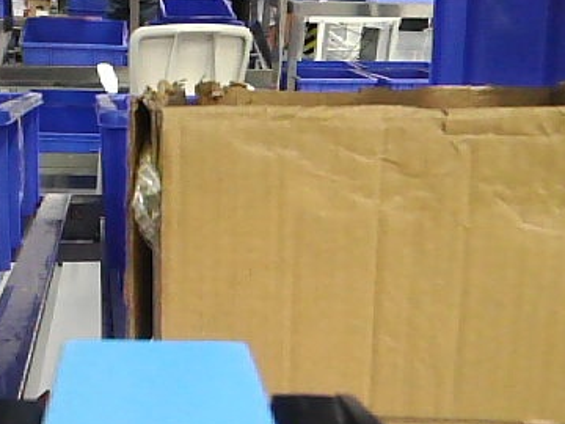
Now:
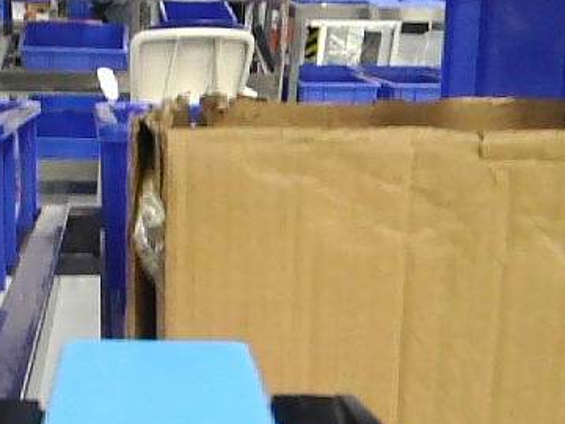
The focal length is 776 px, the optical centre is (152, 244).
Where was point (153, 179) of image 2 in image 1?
[149, 153]
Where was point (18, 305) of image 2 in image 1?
[22, 282]
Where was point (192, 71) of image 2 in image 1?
[190, 66]
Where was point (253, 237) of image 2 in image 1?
[240, 205]
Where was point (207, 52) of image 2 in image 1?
[206, 48]
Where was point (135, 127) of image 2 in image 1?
[134, 106]
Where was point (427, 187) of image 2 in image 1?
[397, 158]
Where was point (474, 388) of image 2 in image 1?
[440, 341]
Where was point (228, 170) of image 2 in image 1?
[217, 143]
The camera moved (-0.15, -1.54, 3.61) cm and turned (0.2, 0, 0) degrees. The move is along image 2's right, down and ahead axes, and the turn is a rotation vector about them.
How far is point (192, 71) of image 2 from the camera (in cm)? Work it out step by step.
Same point in image 1: (190, 66)
Lens distortion: small
Corrected for the turn = (190, 66) rotated by (-0.2, 0, 0) degrees = (190, 69)
Shift in x = 190 - 192 = -2 px, too small to triangulate
Depth ≈ 251.3 cm
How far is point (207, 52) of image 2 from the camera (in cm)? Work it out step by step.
Same point in image 1: (206, 48)
Lens distortion: small
Corrected for the turn = (206, 48) rotated by (-0.2, 0, 0) degrees = (206, 51)
Shift in x = 206 - 207 = -1 px, too small to triangulate
Depth ≈ 249.9 cm
